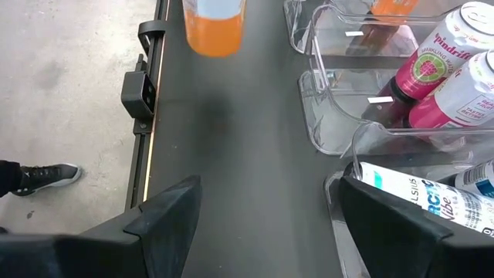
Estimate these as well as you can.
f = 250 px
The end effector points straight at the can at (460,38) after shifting 234 millimetres to the right and 66 millimetres up.
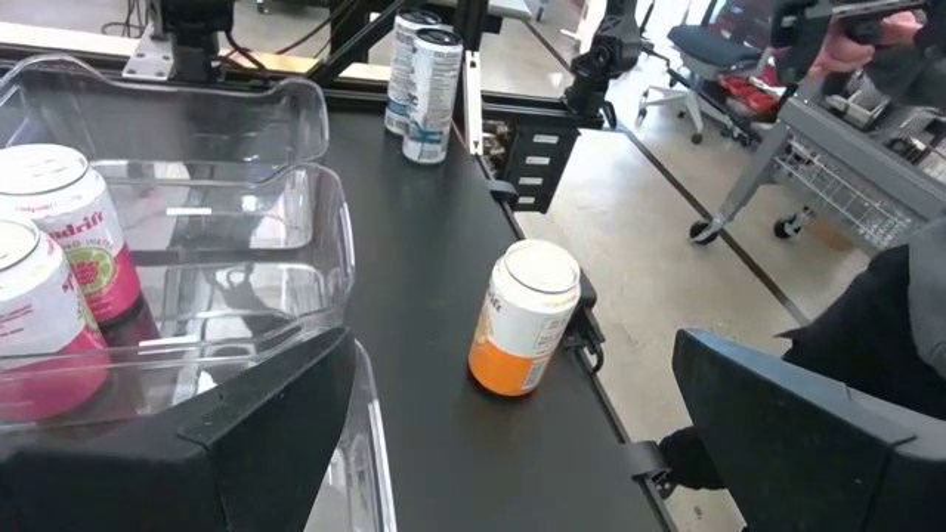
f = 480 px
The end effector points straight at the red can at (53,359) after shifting 248 millimetres to the left and 82 millimetres down.
